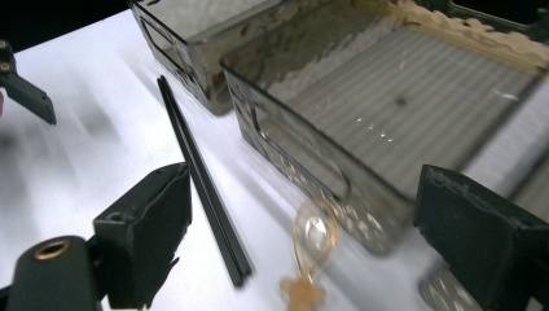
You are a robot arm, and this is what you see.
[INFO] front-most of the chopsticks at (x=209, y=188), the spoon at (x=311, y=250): The spoon
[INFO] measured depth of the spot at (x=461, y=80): 10 inches
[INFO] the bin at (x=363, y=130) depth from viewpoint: 9 inches
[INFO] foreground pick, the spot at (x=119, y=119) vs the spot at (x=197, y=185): The spot at (x=197, y=185)
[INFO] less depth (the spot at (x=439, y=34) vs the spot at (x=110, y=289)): The spot at (x=110, y=289)
